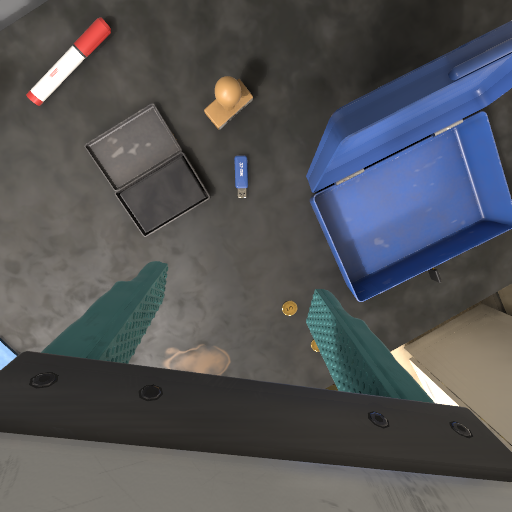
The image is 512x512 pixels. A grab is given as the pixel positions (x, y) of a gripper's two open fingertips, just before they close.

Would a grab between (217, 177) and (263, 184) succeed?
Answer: Yes

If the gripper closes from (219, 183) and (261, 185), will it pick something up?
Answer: Yes

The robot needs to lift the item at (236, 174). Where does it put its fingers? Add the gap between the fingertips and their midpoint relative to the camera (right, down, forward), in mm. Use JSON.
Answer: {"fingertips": [[222, 174], [259, 179]], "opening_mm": 54, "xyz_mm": [-22, -113, 433]}

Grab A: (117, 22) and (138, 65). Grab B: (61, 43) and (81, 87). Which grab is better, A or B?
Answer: B

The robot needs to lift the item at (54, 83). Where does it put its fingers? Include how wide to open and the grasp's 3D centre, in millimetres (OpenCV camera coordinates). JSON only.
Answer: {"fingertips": [[60, 52], [83, 76]], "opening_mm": 38, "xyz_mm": [-236, -245, 388]}

